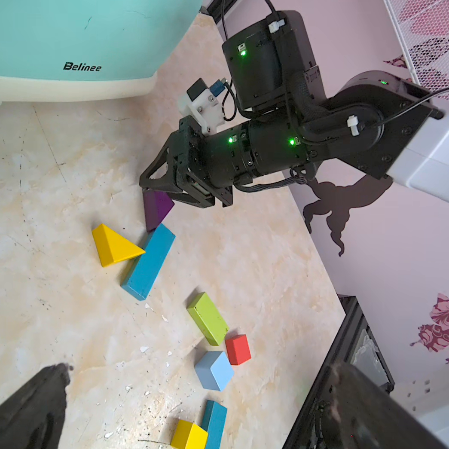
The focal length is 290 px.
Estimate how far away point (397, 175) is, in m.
0.222
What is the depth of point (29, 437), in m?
0.081
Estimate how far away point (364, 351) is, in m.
0.652
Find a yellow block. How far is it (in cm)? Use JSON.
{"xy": [190, 437], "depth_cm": 30.1}
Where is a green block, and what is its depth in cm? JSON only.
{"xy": [205, 313], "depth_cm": 37.4}
